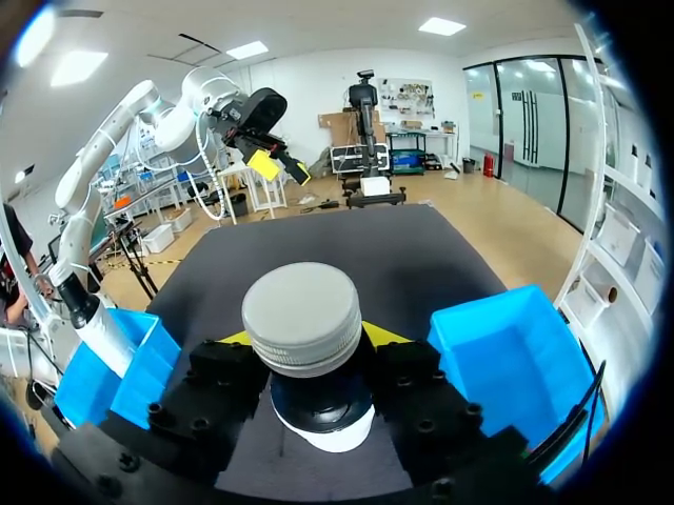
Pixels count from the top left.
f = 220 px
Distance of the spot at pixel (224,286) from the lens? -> 39.1 cm
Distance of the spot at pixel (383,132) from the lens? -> 306.7 cm
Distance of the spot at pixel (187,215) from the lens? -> 284.4 cm
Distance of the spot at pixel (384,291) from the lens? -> 33.7 cm
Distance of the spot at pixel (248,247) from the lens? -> 50.8 cm
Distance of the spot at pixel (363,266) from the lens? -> 39.9 cm
